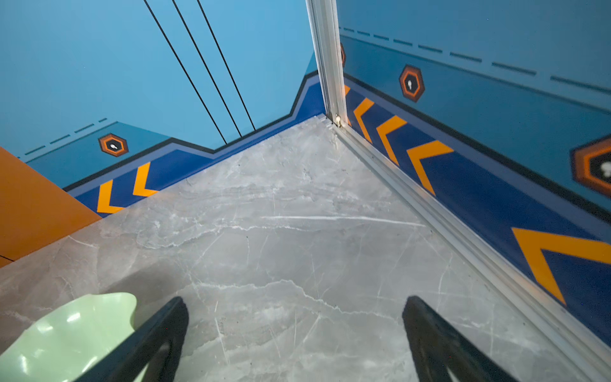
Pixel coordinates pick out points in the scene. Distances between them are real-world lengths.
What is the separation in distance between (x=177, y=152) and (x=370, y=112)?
41.3 centimetres

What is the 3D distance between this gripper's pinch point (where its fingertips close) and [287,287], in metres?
0.180

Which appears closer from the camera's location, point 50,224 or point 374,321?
point 374,321

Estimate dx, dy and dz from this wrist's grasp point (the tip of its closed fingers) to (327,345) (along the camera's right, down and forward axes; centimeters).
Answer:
(3.1, 10.0, 11.9)

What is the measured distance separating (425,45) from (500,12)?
0.078m

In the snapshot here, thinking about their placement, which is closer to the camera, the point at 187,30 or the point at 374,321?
the point at 374,321

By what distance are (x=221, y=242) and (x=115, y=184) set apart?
1.028 ft

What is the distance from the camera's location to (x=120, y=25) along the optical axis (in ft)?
1.083

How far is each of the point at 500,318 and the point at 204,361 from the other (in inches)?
11.67

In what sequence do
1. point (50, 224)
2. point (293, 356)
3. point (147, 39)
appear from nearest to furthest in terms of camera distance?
point (293, 356), point (147, 39), point (50, 224)

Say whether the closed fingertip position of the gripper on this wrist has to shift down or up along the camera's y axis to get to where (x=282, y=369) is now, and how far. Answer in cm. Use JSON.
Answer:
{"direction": "down", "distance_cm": 12.0}

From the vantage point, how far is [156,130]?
430 mm

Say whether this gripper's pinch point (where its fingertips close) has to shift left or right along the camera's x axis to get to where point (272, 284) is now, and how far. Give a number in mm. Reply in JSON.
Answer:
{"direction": "left", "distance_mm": 31}

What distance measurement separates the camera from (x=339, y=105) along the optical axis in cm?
50.3

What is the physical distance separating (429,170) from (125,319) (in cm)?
42.7

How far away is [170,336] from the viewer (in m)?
0.080

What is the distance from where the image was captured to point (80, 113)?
1.224 ft

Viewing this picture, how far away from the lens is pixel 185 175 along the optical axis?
502mm

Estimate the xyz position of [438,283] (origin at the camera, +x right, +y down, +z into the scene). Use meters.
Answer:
(0.147, 0.096, 0.224)

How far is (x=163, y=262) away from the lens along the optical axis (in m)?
0.338

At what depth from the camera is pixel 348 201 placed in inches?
12.65

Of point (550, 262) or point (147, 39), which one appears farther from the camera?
point (147, 39)

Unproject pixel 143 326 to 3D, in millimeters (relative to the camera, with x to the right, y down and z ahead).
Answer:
(-53, 46, 74)

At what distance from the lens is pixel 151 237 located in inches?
15.03

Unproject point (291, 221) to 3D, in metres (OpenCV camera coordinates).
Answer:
(-0.010, 0.052, 0.324)

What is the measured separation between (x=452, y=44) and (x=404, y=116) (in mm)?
118

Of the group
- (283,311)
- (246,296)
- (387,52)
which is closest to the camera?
(283,311)
